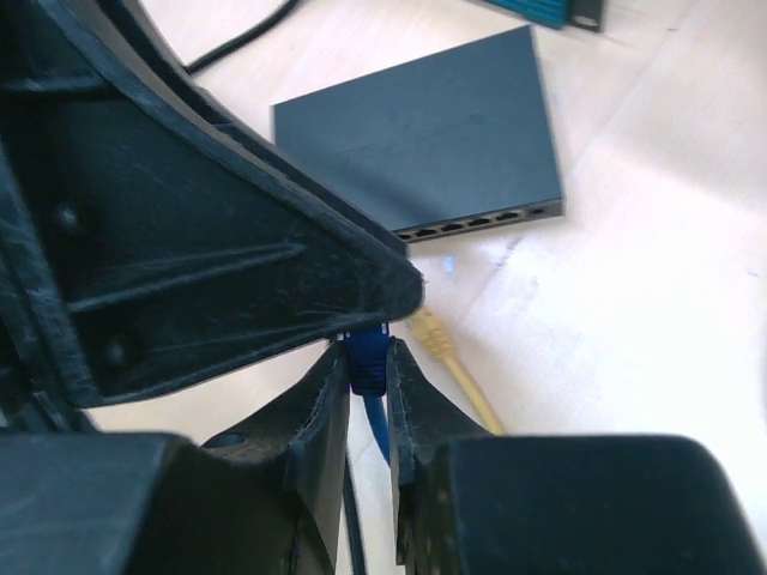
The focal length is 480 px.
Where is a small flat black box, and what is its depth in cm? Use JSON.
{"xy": [420, 144], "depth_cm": 25.2}
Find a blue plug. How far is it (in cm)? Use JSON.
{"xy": [368, 359], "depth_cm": 13.9}
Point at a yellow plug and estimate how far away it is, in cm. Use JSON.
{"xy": [434, 339], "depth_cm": 24.5}
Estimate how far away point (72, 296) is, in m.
0.092
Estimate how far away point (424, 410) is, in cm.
9.0
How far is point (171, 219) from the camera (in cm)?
10.1
